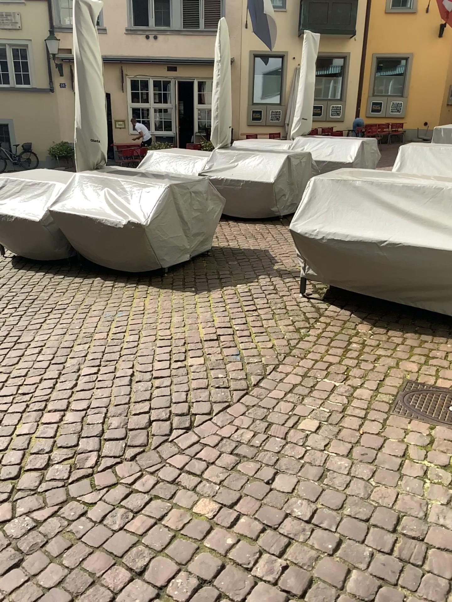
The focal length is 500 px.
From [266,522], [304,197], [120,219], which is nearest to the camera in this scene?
[266,522]

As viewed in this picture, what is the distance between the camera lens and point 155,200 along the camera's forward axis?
15.4 feet

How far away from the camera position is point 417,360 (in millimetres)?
2990

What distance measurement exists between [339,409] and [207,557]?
1.08 m

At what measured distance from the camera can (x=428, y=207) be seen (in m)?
3.37

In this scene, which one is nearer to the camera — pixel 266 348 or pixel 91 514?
pixel 91 514

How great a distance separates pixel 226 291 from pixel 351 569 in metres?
2.80

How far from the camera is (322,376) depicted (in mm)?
2877

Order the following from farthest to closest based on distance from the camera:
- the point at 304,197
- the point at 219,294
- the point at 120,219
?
the point at 120,219 > the point at 219,294 > the point at 304,197

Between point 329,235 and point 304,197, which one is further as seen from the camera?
point 304,197

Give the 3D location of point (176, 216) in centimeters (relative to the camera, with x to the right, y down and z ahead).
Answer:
(-47, -76, 485)

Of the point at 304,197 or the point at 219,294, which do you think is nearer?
the point at 304,197

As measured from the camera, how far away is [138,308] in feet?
13.3

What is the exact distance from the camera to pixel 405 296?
11.4 ft

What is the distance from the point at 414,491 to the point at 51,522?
143cm

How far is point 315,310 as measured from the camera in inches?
149

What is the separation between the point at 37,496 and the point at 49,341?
1.63m

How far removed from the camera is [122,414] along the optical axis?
263cm

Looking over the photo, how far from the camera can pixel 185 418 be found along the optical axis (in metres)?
2.57

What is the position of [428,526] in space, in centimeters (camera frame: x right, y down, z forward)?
(73, 84, 181)

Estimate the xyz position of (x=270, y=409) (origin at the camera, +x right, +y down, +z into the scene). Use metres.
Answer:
(0.24, 0.60, 2.60)

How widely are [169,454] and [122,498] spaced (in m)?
0.32

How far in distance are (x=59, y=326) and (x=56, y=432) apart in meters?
1.45
